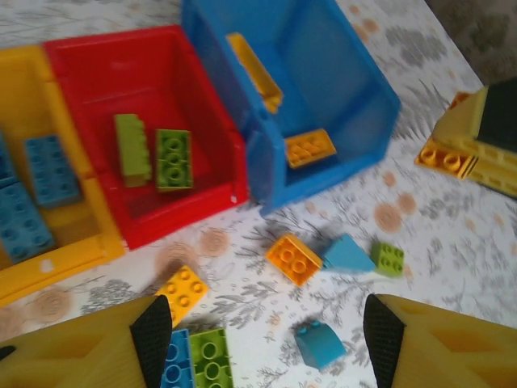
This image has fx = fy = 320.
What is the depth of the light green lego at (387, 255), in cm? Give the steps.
Physical size ≈ 3.4 cm
Endpoints: (385, 275), (389, 245)
Apparent size = √((389 - 385)² + (275 - 245)²) = 30 px
Depth = focal length × physical size / apparent size = 320 × 3.4 / 30 = 36.3 cm
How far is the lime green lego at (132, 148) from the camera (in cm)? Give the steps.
Physical size ≈ 7.0 cm
Endpoints: (126, 114), (139, 186)
Apparent size = √((139 - 126)² + (186 - 114)²) = 73 px
Depth = focal length × physical size / apparent size = 320 × 7.0 / 73 = 30.7 cm
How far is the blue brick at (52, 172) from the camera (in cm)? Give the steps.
Physical size ≈ 6.5 cm
Endpoints: (45, 136), (60, 205)
Apparent size = √((60 - 45)² + (205 - 136)²) = 71 px
Depth = focal length × physical size / apparent size = 320 × 6.5 / 71 = 29.3 cm
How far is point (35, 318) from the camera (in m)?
0.255
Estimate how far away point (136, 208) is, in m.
0.304
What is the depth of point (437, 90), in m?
0.514
